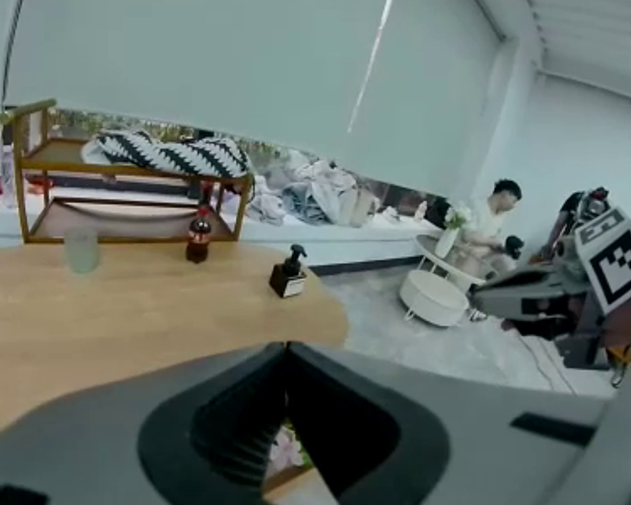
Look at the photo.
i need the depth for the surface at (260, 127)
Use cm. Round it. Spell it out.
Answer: one hundred fourteen centimetres
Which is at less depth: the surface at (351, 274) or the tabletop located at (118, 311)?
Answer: the tabletop located at (118, 311)
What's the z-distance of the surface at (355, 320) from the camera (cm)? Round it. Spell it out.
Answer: one hundred forty-three centimetres
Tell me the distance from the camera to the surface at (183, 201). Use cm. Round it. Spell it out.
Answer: one hundred six centimetres
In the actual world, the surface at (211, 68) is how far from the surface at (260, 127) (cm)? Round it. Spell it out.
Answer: thirty-six centimetres
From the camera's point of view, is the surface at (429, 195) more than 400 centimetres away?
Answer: no
